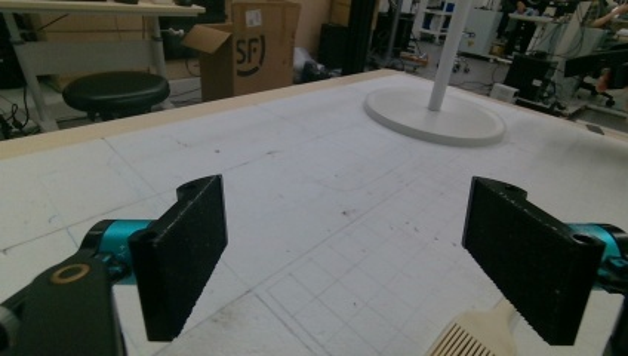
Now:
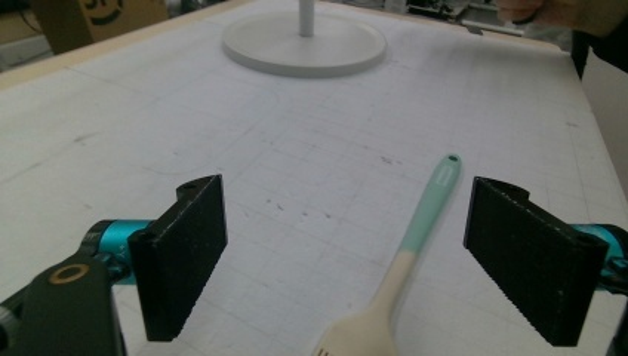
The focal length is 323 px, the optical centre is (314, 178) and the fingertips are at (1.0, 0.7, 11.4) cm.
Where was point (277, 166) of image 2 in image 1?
[413, 201]
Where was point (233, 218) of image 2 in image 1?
[381, 228]
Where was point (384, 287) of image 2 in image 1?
[503, 302]
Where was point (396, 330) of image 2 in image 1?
[514, 332]
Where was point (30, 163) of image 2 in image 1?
[242, 161]
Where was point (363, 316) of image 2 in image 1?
[487, 313]
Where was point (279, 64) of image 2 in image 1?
[411, 128]
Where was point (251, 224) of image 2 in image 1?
[395, 235]
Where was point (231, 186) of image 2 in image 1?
[378, 206]
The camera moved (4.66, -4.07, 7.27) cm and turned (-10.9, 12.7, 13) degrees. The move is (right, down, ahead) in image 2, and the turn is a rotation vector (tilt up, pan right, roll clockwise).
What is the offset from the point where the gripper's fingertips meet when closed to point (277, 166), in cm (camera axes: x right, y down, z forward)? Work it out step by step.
Same point in image 1: (413, 201)
Lens distortion: small
With the camera's turn undone = (413, 201) rotated by (10.9, -12.7, -13) degrees = (335, 126)
Disparity in x = 335 - 277 = 58 px
Pixels from centre = 335 - 314 = 21 px
Depth = (focal length * move right - pixels from centre * move ahead) / disparity = (323 * 4.66 - 21 * 7.27) / 58 = (1505.18 - 152.67) / 58 = 1352.51 / 58 = 23.3 cm
Right of the camera = (x - centre x) * depth / focal length = (277 - 314) * 23.3 / 323 = -2.7 cm
Down from the camera = (y - centre y) * depth / focal length = (166 - 178) * 23.3 / 323 = -0.9 cm
From the fingertips = (right, down, depth) - fingertips = (-2.7, -0.9, 23.3) - (1.0, 0.7, 11.4) = (-3.7, -1.6, 11.9) cm
Between the fingers? no
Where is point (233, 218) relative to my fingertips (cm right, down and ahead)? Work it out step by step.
Same point in image 1: (381, 228)
Lens distortion: small
With the camera's turn undone = (381, 228) rotated by (10.9, -12.7, -13) degrees = (311, 158)
Disparity in x = 311 - 233 = 78 px
Pixels from centre = 311 - 314 = -3 px
Depth = (focal length * move right - pixels from centre * move ahead) / disparity = (323 * 4.66 - (-3) * 7.27) / 78 = (1505.18 - (-21.81)) / 78 = 1526.99 / 78 = 19.6 cm
Right of the camera = (x - centre x) * depth / focal length = (233 - 314) * 19.6 / 323 = -4.9 cm
Down from the camera = (y - centre y) * depth / focal length = (218 - 178) * 19.6 / 323 = 2.4 cm
From the fingertips = (right, down, depth) - fingertips = (-4.9, 2.4, 19.6) - (1.0, 0.7, 11.4) = (-5.9, 1.7, 8.2) cm
Between the fingers? no
